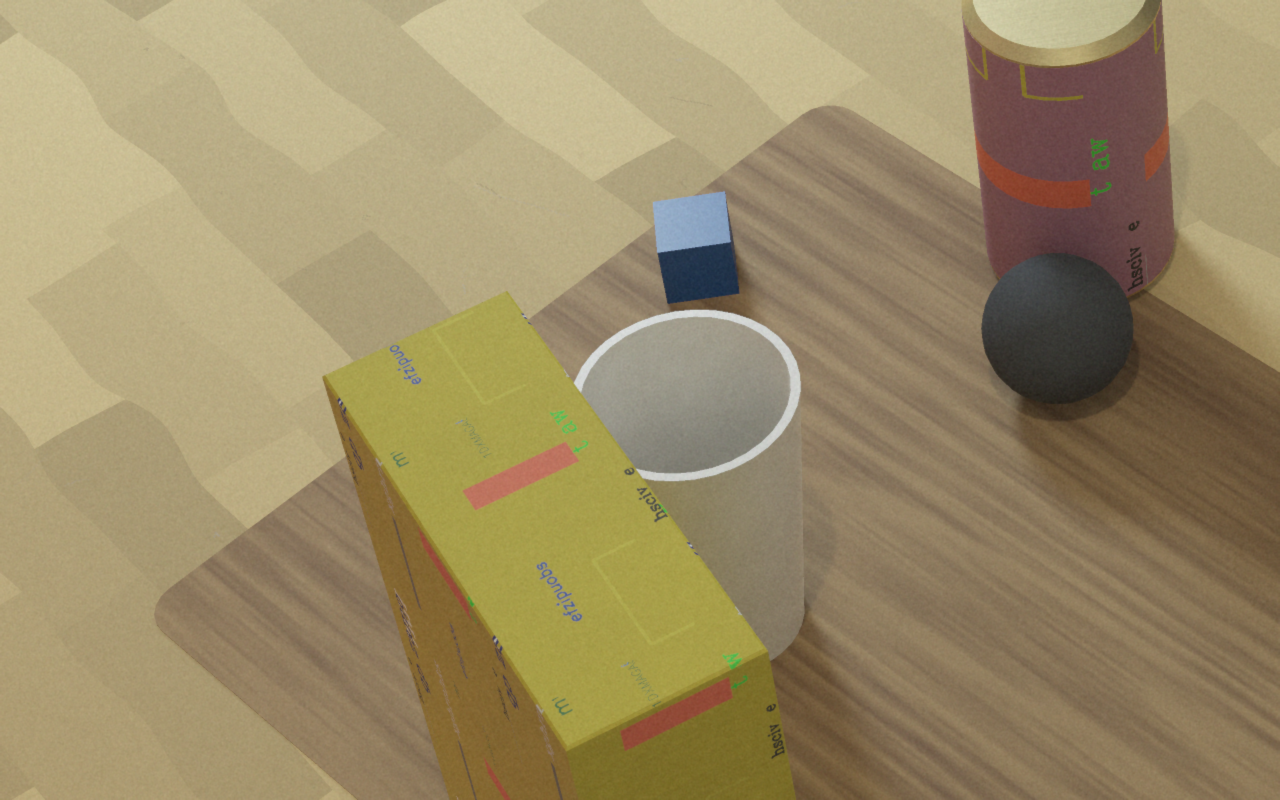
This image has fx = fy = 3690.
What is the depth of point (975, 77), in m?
1.23
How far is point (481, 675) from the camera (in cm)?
98.2
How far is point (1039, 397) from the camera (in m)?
1.24
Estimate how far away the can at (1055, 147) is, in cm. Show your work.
Actual size ≈ 6.5 cm
Edge pixels: (977, 152), (1169, 142)
Apparent size = √((1169 − 977)² + (152 − 142)²) = 192 px
Depth = focal length × actual size ÷ apparent size = 3690 × 6.5 ÷ 192 = 124.9 cm
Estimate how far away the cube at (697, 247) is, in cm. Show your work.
Actual size ≈ 2.7 cm
Edge pixels: (657, 253), (733, 242)
Apparent size = √((733 − 657)² + (253 − 242)²) = 77 px
Depth = focal length × actual size ÷ apparent size = 3690 × 2.7 ÷ 77 = 129.4 cm
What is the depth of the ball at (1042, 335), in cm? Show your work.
Actual size ≈ 5.0 cm
Edge pixels: (990, 362), (1124, 295)
Apparent size = √((1124 − 990)² + (362 − 295)²) = 150 px
Depth = focal length × actual size ÷ apparent size = 3690 × 5.0 ÷ 150 = 123.0 cm
